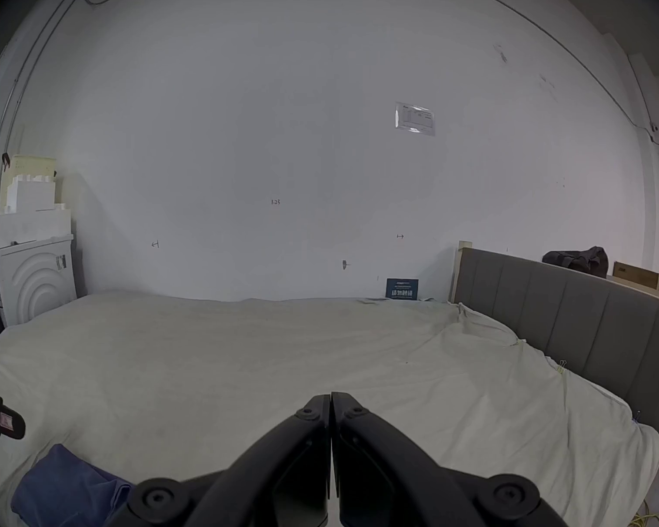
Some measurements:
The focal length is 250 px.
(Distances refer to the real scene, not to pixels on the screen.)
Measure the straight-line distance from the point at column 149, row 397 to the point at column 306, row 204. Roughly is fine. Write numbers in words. nine hundred seventy-four millimetres
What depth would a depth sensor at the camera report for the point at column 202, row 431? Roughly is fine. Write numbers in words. three hundred twenty-six millimetres
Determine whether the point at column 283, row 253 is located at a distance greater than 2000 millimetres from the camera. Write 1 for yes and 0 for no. 0
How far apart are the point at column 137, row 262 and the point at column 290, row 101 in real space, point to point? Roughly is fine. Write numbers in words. one thousand one hundred thirty-eight millimetres
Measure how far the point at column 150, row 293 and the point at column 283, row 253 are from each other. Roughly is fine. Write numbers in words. seven hundred sixty-six millimetres
